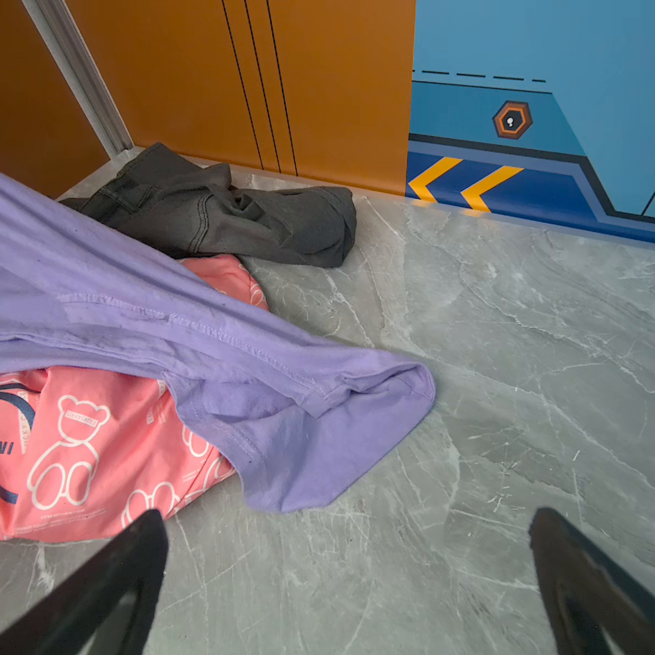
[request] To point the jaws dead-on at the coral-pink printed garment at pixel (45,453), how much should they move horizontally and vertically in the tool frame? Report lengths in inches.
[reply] left 7.7in; down 3.7in
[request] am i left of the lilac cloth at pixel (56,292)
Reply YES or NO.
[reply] NO
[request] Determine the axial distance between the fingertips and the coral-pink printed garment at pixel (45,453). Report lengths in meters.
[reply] approx. 0.117m
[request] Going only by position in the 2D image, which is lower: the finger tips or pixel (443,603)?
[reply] pixel (443,603)
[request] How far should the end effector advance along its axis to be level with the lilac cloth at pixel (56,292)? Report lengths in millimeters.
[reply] approx. 206mm
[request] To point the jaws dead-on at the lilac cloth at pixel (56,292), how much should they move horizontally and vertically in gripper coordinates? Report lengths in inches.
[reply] left 8.9in; down 1.0in
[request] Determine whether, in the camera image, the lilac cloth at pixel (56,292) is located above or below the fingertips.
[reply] above
